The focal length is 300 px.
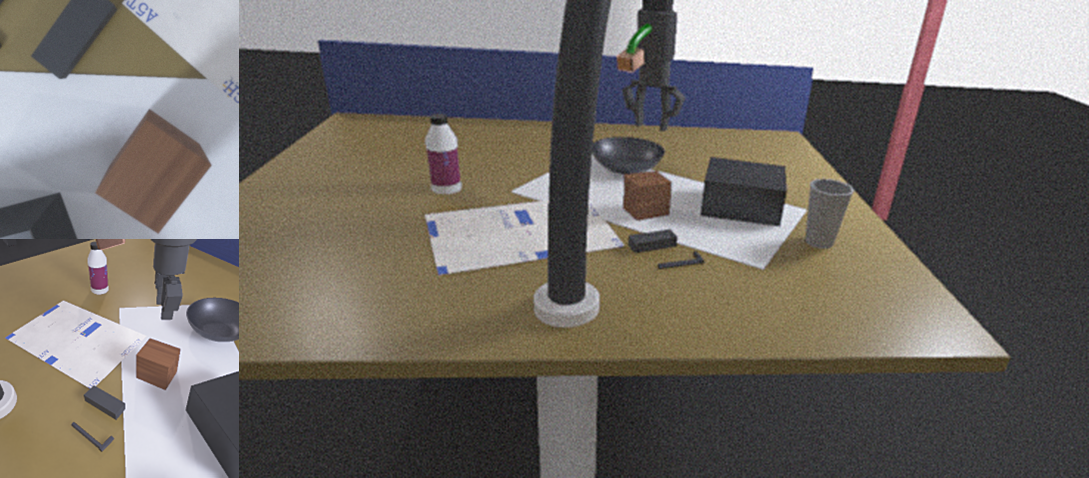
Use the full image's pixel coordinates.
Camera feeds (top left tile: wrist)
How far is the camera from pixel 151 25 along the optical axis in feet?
0.882

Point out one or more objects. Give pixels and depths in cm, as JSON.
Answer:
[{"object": "block", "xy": [154, 172], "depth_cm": 22.0}]

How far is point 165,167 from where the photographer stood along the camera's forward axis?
0.218 m

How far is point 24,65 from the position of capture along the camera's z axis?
29.2cm

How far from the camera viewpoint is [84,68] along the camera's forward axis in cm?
28.5
